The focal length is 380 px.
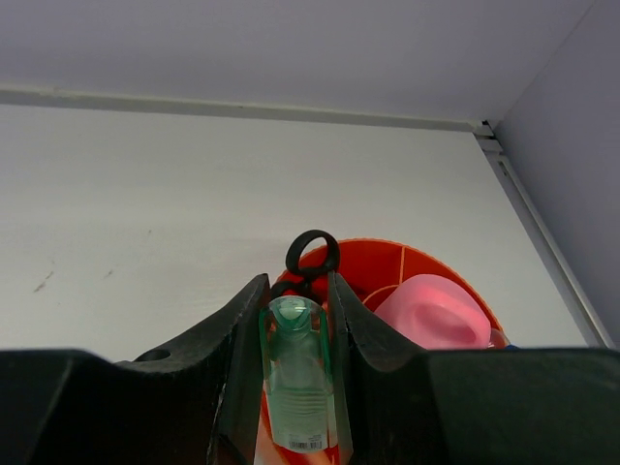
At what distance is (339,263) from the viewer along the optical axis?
229mm

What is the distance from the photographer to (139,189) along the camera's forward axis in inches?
13.02

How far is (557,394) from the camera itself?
0.031m

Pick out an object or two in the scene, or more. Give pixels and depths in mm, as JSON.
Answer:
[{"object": "green pen-like stick", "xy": [294, 383], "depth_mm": 129}, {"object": "pink cap", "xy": [437, 309], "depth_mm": 144}]

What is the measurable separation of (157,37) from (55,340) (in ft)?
0.926

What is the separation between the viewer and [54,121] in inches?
13.83

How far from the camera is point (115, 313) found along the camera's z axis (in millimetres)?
269

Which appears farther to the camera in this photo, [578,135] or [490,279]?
[578,135]

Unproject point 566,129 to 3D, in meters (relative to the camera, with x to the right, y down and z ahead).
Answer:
(0.296, -0.123, 0.440)

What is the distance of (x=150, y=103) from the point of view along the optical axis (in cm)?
39.8

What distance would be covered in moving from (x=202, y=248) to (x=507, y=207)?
0.330 meters

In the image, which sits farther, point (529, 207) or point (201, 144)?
point (529, 207)

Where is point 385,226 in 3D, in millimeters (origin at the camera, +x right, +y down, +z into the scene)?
(70, -9, 370)

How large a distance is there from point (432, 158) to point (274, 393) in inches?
14.74

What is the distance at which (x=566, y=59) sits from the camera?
44.1 cm

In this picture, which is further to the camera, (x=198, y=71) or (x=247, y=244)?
(x=198, y=71)

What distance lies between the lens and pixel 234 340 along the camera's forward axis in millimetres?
86

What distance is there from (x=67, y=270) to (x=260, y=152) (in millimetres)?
200
